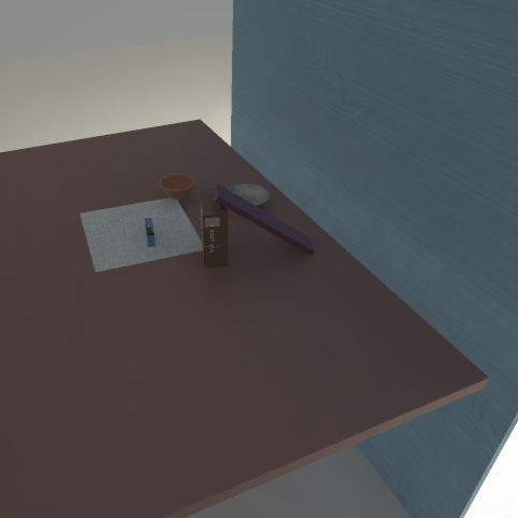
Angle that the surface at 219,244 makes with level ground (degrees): 90°
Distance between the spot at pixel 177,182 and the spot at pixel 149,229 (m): 0.261 m
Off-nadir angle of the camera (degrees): 54°
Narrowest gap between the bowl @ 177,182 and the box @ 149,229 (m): 0.134 m
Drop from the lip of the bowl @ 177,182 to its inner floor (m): 0.033 m
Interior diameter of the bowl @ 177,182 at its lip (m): 0.083 m
